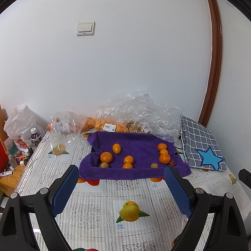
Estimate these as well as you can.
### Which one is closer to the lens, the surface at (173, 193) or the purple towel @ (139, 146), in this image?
The surface at (173, 193)

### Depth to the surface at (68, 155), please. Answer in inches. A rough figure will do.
Around 16 in

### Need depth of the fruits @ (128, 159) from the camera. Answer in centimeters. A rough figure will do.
Around 38 cm

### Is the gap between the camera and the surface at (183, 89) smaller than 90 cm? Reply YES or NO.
YES

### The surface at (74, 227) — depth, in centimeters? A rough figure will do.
Around 18 cm

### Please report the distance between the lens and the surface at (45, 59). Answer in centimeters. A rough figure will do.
Around 46 cm

